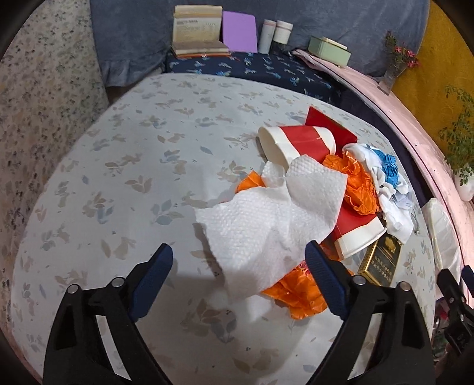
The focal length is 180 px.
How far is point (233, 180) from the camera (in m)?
0.202
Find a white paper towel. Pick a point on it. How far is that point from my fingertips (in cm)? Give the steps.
Where the fingertips would meet: at (237, 239), depth ≈ 13.1 cm
White paper towel: at (259, 234), depth ≈ 13.9 cm
Forward = object depth - fingertip depth = 13.9 - 13.1 = 0.8 cm
Right of the fingertips ≈ 1.7 cm
Down from the fingertips ≈ -0.2 cm
Straight-line distance = sqrt(forward^2 + right^2 + down^2) = sqrt(0.8^2 + 1.7^2 + (-0.2)^2) = 1.9 cm
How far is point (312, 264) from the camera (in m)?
0.095
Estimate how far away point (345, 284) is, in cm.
6.3
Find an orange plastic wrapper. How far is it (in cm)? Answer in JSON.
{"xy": [361, 195], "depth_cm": 15.9}
